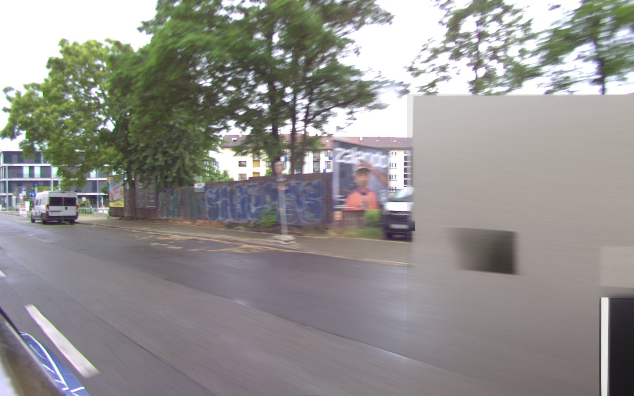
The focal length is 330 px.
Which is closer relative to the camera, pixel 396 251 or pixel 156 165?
pixel 396 251

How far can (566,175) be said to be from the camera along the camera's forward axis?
64.5 metres

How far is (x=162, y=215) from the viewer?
2167 cm

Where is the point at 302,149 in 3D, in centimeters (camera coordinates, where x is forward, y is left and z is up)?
(1409, 40, 197)

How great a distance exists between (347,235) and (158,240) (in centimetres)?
857

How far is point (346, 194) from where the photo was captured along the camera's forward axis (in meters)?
12.7

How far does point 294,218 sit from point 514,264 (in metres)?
8.21

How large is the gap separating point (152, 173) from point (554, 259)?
2136cm

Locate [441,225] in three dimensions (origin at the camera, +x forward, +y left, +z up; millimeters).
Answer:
(11147, -4377, -949)

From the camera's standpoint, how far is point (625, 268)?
6.38 meters

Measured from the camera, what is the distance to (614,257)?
282 inches

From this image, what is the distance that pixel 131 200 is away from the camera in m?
24.9

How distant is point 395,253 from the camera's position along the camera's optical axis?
9.12 meters

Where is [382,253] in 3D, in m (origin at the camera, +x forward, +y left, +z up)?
(9.17, -1.96, -1.54)

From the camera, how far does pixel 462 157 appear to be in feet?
187

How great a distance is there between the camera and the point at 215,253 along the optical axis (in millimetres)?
10398

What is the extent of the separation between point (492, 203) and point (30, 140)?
25614 mm

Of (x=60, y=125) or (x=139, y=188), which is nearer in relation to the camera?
(x=60, y=125)

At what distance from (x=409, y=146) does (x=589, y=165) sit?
35501mm

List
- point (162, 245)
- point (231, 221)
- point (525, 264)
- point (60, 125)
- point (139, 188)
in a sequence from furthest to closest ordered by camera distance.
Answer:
1. point (139, 188)
2. point (60, 125)
3. point (231, 221)
4. point (162, 245)
5. point (525, 264)

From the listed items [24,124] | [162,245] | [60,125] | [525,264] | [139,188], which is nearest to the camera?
[525,264]

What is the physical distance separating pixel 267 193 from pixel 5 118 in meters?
20.0

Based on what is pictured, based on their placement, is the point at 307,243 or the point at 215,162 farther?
the point at 215,162
